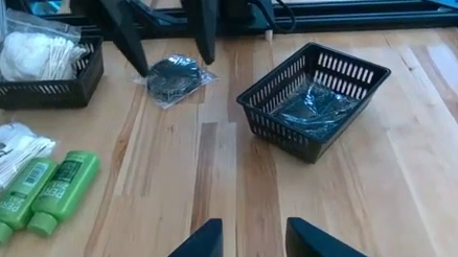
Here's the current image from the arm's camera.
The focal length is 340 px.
tool tip to the black basket at pixel <349, 75> (cm): 37.3
left or right the green bottle at pixel <56, 202>: left
distance camera to the green bottle at pixel <56, 202> (cm): 32.9
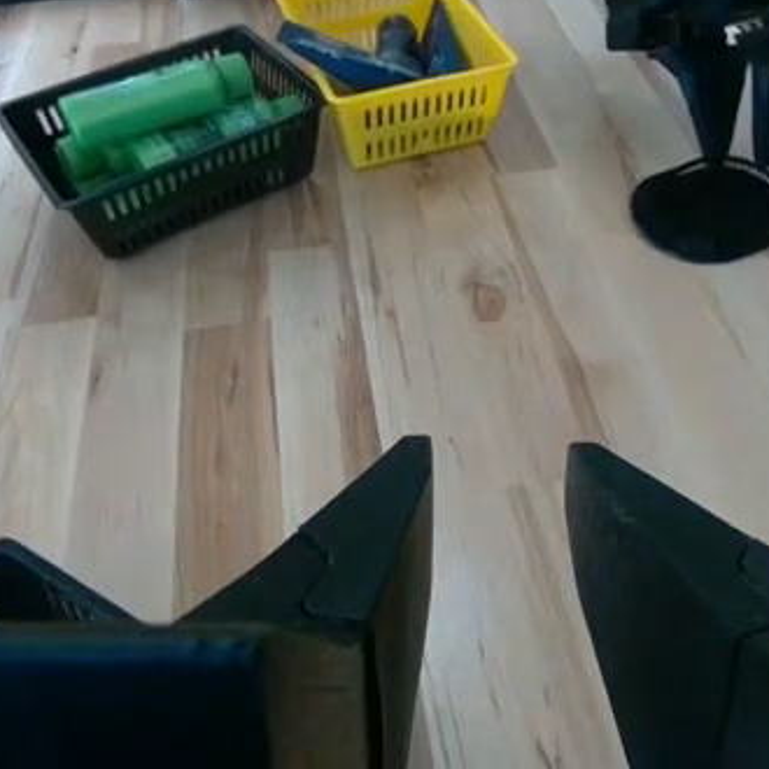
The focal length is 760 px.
tool tip to the black round disc at pixel <714, 208> (cm): 36.1
left or right the yellow basket at pixel <434, 115>: left
distance camera to the yellow basket at pixel <434, 115> (cm): 43.7
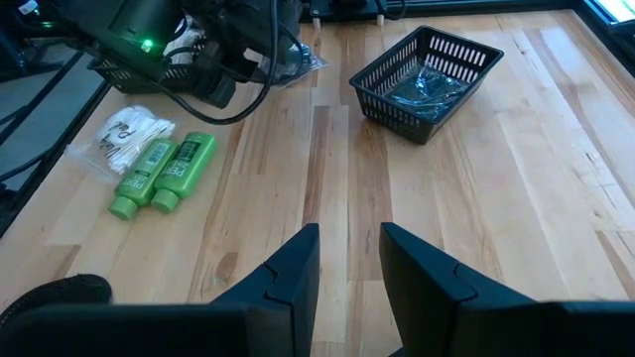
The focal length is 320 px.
tool tip to the green bottle at pixel <175, 183> (cm): 27.2
left or right the black basket at pixel <463, 59>: right
distance camera to the white packet at pixel <133, 127> (cm): 38.2
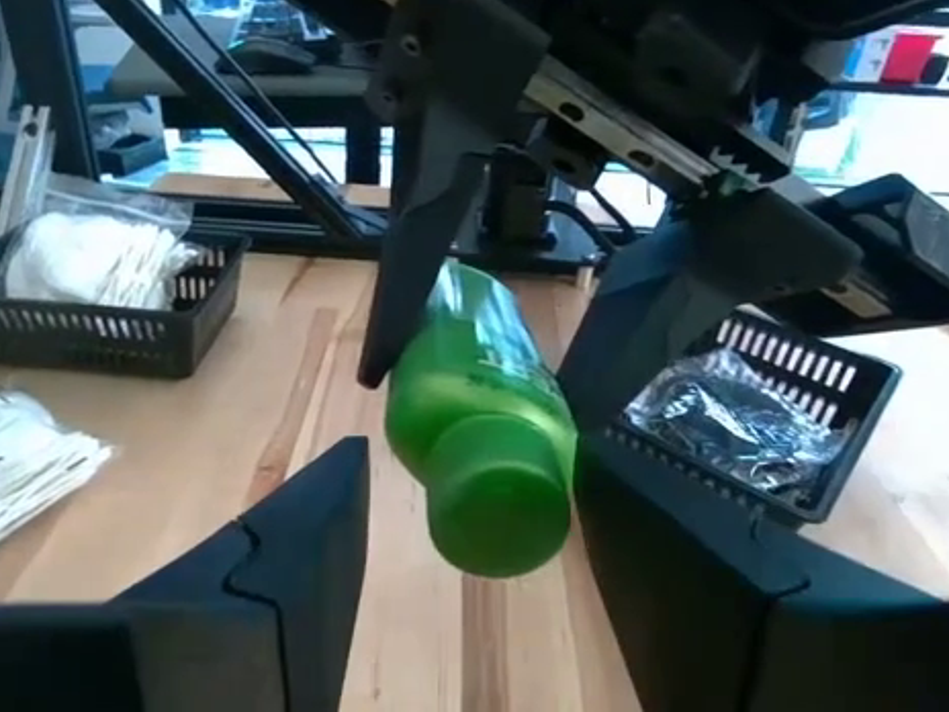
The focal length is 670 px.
tool tip to the bottle at pixel <477, 414> (cm): 0.7
left or right the black basket at pixel <46, 334>: left
distance camera to the black basket at pixel <46, 334> (cm): 37.1
